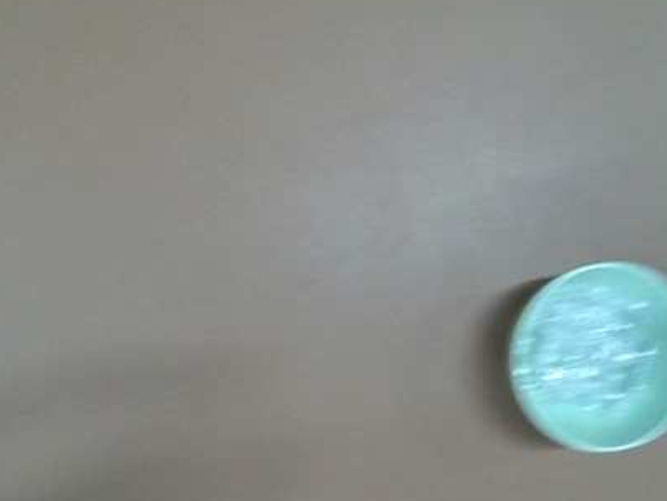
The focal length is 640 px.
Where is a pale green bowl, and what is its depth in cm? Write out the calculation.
Position in the image: (606, 344)
Edges: (607, 262), (607, 450)
Span in the image = 450 − 262 = 188 px
Actual span ≈ 13.5 cm
Distance from the camera = focal length × actual span ÷ span in the image = 640 × 13.5 ÷ 188 = 46.0 cm
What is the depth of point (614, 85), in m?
0.50
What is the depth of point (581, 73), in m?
0.50
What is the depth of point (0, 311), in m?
0.47
